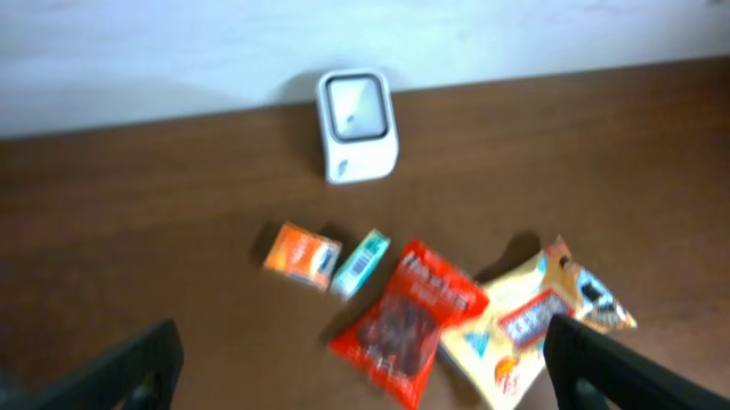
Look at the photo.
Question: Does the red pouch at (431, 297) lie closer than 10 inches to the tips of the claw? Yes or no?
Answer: No.

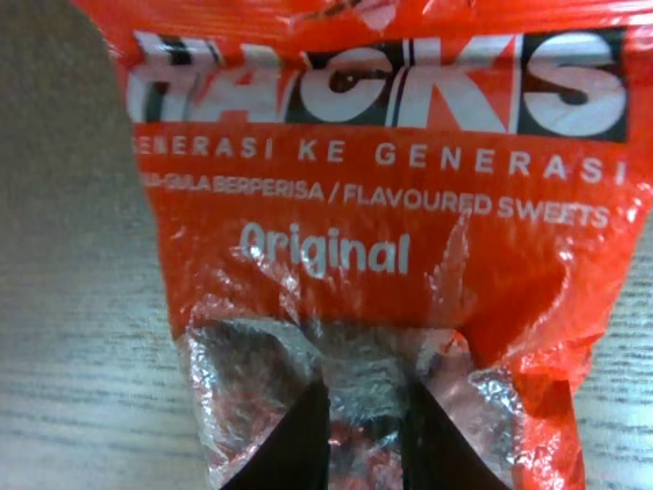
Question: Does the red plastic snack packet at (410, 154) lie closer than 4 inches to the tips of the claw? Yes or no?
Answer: Yes.

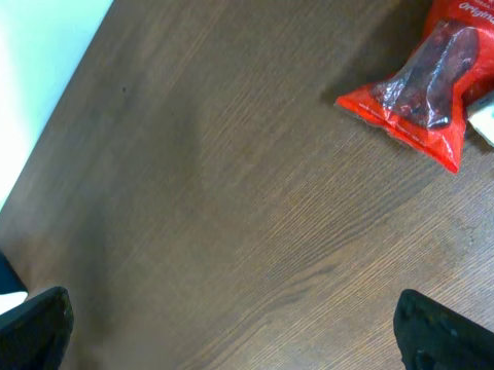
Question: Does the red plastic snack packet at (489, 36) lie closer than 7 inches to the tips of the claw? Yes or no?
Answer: No.

